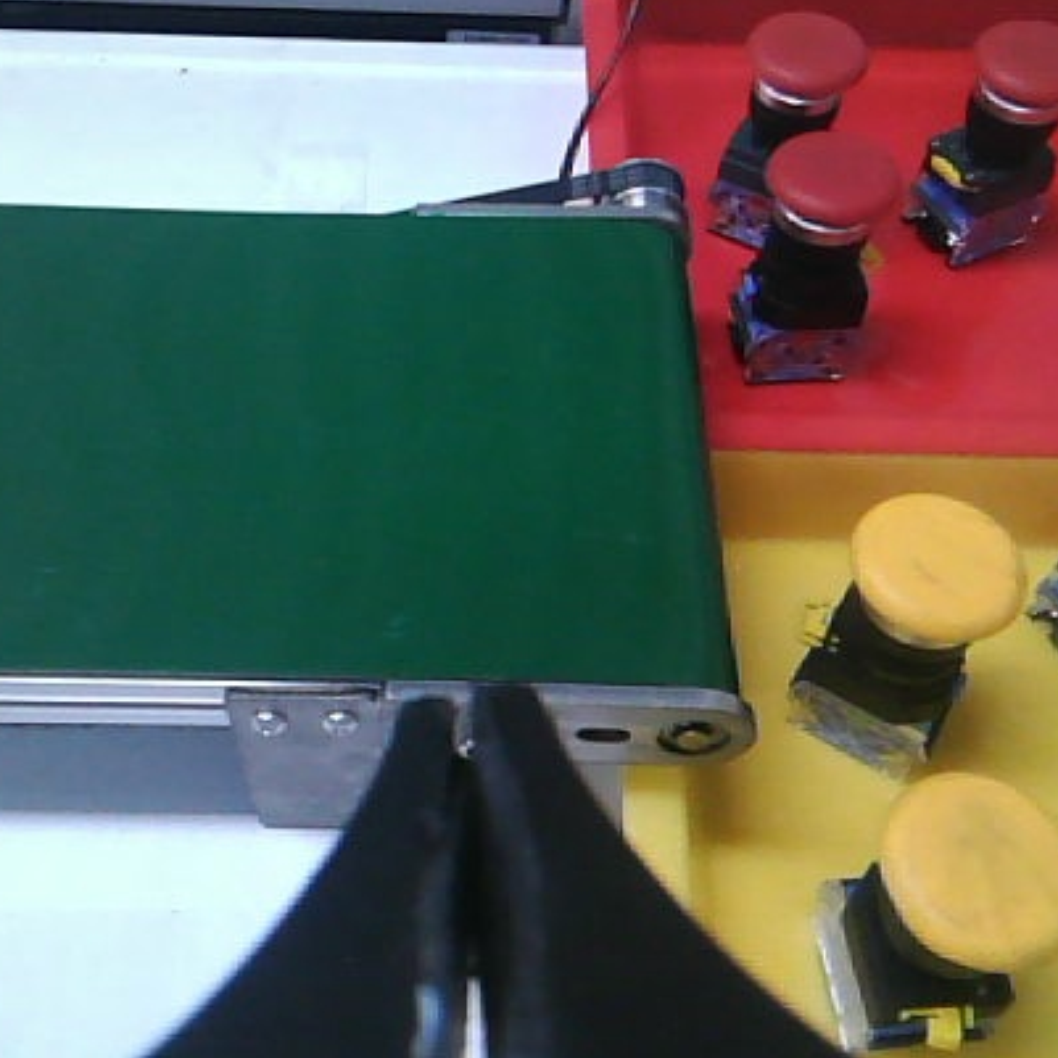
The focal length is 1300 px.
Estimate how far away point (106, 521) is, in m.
0.305
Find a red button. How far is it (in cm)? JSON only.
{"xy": [811, 54], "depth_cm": 40.8}
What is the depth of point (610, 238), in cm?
36.5
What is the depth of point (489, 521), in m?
0.306
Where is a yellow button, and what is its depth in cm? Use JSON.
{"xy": [985, 879], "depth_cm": 24.6}
